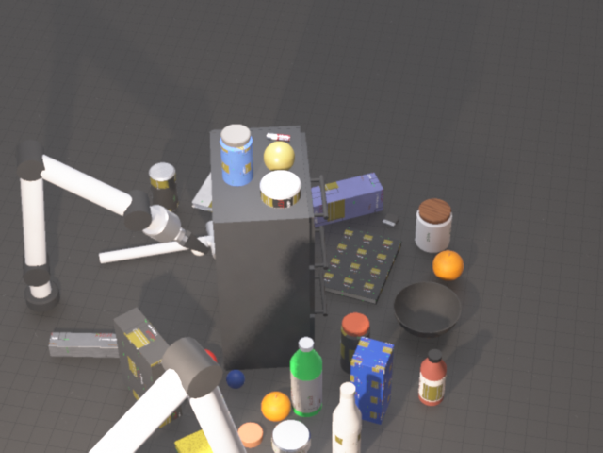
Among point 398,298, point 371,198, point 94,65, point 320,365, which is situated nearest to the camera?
point 320,365

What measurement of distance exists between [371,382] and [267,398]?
243mm

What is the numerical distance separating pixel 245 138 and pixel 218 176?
0.461ft

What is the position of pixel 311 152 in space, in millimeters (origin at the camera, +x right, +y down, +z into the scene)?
(27, -198, 3634)

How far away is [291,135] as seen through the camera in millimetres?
2961

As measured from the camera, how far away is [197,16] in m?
4.07

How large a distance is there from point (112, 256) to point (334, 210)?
564mm

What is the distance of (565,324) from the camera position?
3.20 metres

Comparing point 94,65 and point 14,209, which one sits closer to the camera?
point 14,209

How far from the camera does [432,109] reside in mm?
3754

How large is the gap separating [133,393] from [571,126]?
56.72 inches

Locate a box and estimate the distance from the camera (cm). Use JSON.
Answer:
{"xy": [140, 355], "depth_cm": 287.1}

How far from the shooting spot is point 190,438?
9.655 feet

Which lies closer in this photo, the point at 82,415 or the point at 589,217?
the point at 82,415

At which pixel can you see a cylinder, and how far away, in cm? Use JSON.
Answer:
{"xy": [251, 434], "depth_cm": 295.7}

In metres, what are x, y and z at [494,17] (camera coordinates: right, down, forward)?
(0.576, -0.624, 4.052)

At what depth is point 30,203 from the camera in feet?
9.87

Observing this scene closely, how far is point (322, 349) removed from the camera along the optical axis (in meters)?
3.15

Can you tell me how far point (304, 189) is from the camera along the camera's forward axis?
2.84m
